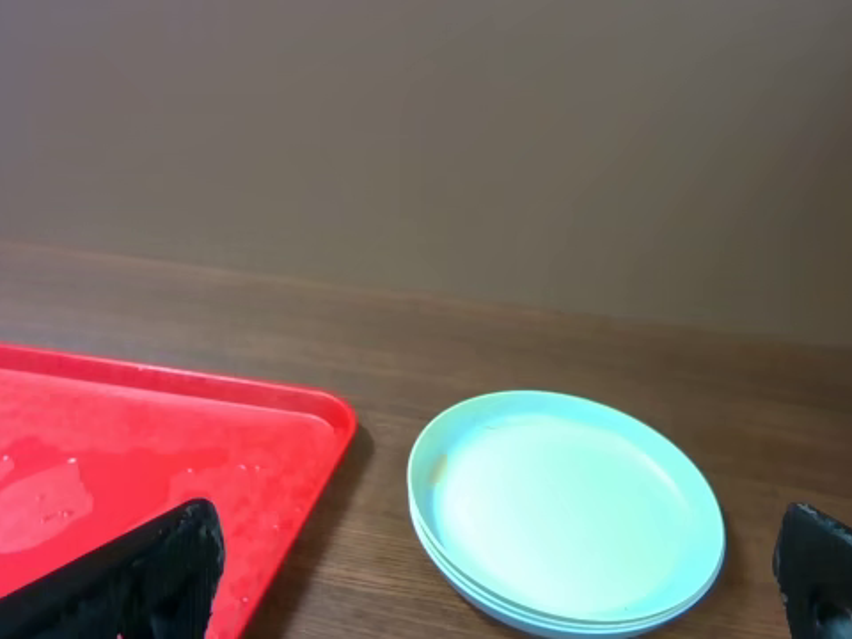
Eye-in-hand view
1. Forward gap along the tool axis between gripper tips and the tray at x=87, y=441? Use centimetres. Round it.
23
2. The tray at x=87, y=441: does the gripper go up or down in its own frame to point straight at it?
down
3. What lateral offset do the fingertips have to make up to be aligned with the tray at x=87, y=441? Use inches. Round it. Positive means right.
-11
